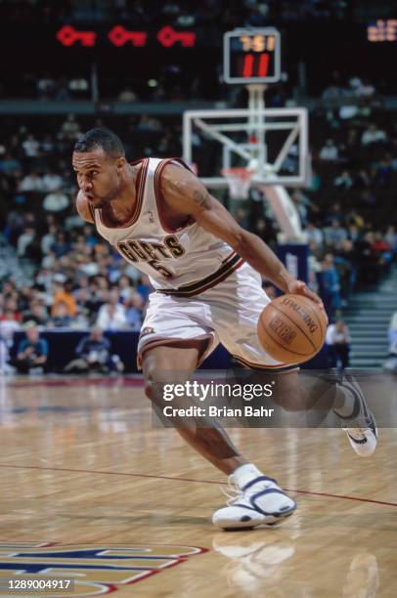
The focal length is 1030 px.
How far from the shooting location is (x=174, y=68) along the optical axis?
2692 cm

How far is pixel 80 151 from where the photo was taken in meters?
4.87

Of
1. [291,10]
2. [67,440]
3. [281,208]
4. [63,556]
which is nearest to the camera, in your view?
[63,556]

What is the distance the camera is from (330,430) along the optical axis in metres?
8.89

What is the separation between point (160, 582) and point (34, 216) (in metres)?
19.7

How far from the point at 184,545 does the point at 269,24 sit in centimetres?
2229

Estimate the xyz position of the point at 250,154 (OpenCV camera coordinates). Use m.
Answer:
(0.85, -2.35, 16.80)

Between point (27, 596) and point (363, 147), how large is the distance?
2109 centimetres

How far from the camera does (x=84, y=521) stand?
15.9 feet

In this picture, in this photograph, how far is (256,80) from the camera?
15.6m

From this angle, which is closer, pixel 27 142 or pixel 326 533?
pixel 326 533

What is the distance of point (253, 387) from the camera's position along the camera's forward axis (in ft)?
30.9

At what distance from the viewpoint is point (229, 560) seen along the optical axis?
3.97 m

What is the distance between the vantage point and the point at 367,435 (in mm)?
5590

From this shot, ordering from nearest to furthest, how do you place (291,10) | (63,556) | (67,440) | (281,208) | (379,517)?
(63,556) → (379,517) → (67,440) → (281,208) → (291,10)

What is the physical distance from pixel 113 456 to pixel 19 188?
1680 cm

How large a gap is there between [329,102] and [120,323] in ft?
34.6

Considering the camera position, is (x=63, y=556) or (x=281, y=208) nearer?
(x=63, y=556)

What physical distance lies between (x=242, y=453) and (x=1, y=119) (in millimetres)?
19585

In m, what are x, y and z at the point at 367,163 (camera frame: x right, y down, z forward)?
(3.78, -3.04, 23.11)

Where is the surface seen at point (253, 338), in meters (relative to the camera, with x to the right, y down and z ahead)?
(0.28, 0.20, 5.28)

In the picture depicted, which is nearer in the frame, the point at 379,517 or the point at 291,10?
the point at 379,517

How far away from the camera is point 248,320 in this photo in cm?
525
